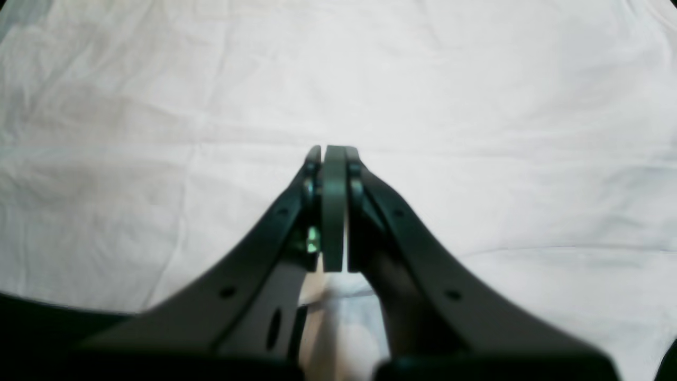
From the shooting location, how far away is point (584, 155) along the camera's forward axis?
0.186 meters

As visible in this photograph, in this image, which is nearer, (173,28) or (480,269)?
(480,269)

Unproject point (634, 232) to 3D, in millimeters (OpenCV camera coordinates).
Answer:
(177, 25, 172)

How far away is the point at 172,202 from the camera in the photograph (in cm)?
20.9

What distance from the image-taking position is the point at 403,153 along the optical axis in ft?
0.655

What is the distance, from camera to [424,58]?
0.215 meters

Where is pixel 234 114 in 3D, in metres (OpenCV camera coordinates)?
(-0.081, -0.059, 0.222)

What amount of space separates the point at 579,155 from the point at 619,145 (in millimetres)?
26

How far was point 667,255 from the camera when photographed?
16.7 centimetres

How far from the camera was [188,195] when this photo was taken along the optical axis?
0.687ft

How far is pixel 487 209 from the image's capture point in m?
0.185

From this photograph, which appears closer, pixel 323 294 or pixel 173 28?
pixel 323 294

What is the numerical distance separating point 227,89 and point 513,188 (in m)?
0.220

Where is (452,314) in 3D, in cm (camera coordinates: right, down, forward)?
(2.0, 2.2, 5.2)

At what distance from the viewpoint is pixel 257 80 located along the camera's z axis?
22.7 centimetres

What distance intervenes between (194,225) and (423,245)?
7.12 inches

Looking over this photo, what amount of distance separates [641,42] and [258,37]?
11.11 inches

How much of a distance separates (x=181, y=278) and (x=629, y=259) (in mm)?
280

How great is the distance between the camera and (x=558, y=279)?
0.169 metres

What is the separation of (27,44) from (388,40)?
33.5 cm
